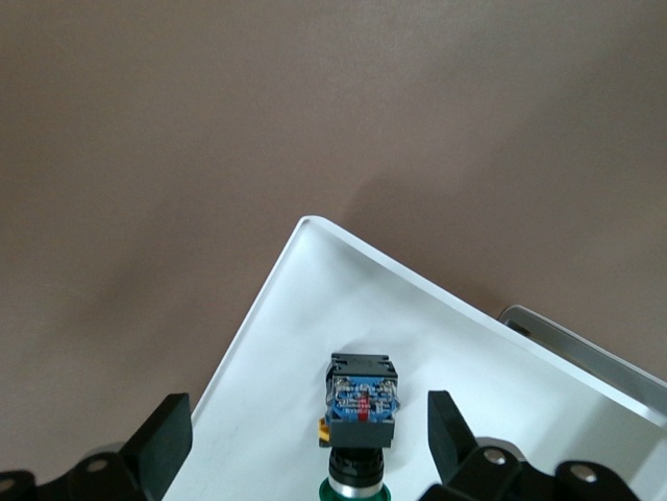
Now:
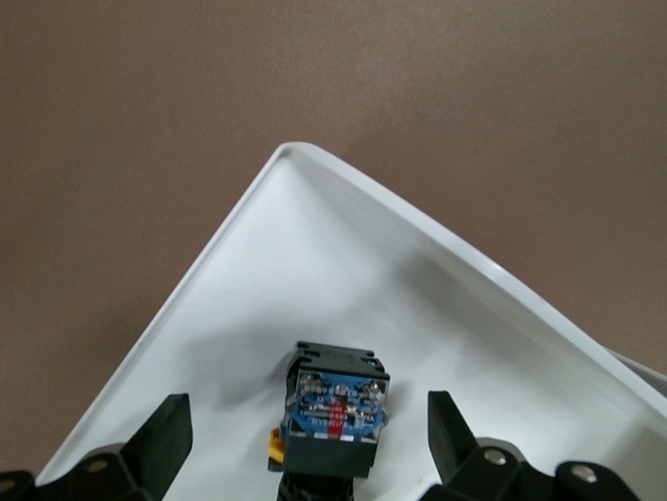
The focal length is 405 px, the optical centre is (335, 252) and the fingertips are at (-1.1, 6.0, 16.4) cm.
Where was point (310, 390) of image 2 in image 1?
[342, 389]
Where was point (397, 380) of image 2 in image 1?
[408, 374]
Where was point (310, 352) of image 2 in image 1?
[340, 361]
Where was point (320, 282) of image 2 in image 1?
[343, 309]
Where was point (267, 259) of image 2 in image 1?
[303, 299]
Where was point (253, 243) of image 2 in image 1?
[292, 290]
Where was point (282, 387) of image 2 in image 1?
[324, 388]
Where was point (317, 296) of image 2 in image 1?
[342, 320]
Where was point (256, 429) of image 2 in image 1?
[309, 419]
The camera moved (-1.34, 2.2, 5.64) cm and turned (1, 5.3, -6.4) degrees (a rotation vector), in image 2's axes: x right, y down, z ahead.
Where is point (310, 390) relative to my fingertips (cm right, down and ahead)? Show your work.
Same point in image 1: (342, 389)
Lens distortion: small
Corrected for the turn = (342, 389) rotated by (-1, -5.3, 6.4) degrees = (289, 395)
Disparity in x = 289 - 310 = -21 px
Pixels from centre = 289 - 335 = -46 px
Depth = (focal length × move right - pixels from centre × move ahead) / disparity = (405 × (-1.34) - (-46) × 5.64) / (-21) = (-542.7 - (-259.44)) / (-21) = -283.26 / (-21) = 13.5 cm
Right of the camera = (x - centre x) × depth / focal length = (310 - 335) × 13.5 / 405 = -0.8 cm
Down from the camera = (y - centre y) × depth / focal length = (390 - 252) × 13.5 / 405 = 4.6 cm
Offset = (right, down, depth) - fingertips = (-0.8, 4.6, 13.5) - (-1.1, 6.0, 16.4) = (0.3, -1.4, -2.9) cm
Between the fingers? maybe
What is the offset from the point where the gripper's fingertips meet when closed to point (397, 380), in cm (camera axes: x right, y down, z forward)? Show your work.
Same point in image 1: (408, 374)
Lens distortion: small
Corrected for the turn = (408, 374) rotated by (-1, -5.3, 6.4) degrees = (356, 386)
Disparity in x = 356 - 397 = -41 px
Pixels from centre = 356 - 335 = 21 px
Depth = (focal length × move right - pixels from centre × move ahead) / disparity = (405 × (-1.34) - 21 × 5.64) / (-41) = (-542.7 - 118.44) / (-41) = -661.14 / (-41) = 16.1 cm
Right of the camera = (x - centre x) × depth / focal length = (397 - 335) × 16.1 / 405 = 2.5 cm
Down from the camera = (y - centre y) × depth / focal length = (380 - 252) × 16.1 / 405 = 5.1 cm
Offset = (right, down, depth) - fingertips = (2.5, 5.1, 16.1) - (-1.1, 6.0, 16.4) = (3.6, -0.9, -0.3) cm
Between the fingers? maybe
